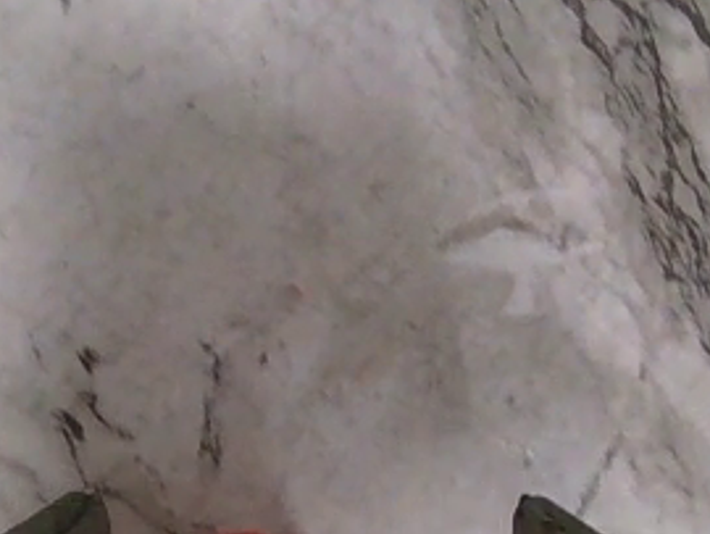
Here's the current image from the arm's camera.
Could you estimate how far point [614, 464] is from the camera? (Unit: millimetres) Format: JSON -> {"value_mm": 172}
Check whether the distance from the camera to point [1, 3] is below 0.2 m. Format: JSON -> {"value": true}
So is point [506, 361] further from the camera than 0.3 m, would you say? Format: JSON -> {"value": false}
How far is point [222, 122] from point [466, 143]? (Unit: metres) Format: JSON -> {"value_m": 0.039}
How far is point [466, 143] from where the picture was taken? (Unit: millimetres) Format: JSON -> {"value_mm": 166}
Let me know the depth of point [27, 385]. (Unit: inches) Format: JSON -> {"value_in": 5.7}
